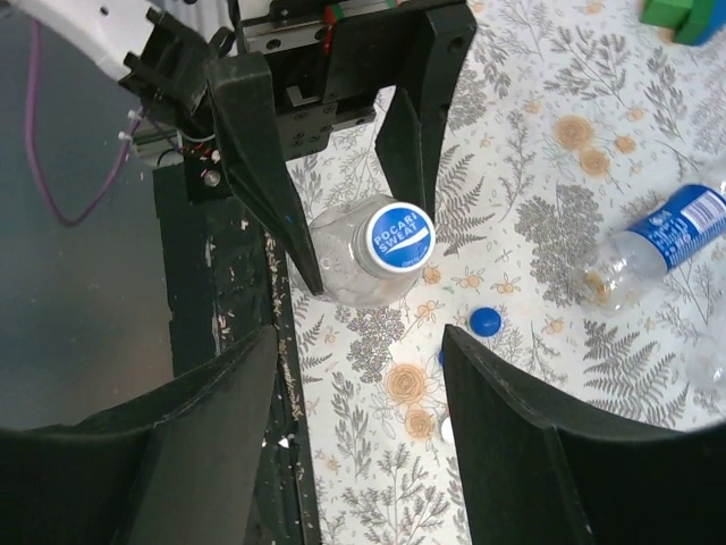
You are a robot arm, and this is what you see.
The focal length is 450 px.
### With 7.3 cm more along my pointing direction, would I still be short of the blue cap @ (484,320)? Return JSON.
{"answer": true}

### Ignoring left-right and up-down, how far ahead of the fingers along the approach axis is the bottle @ (633,260), in centimetres? Return JSON.
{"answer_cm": 19.4}

### Q: lateral offset of the bottle @ (633,260) from the end effector's fingertips. [centimetres] Return JSON. Count right as positive.
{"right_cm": 25.0}

### Is the blue cap @ (484,320) leftward or rightward of the gripper? Return JSON.
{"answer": "right"}

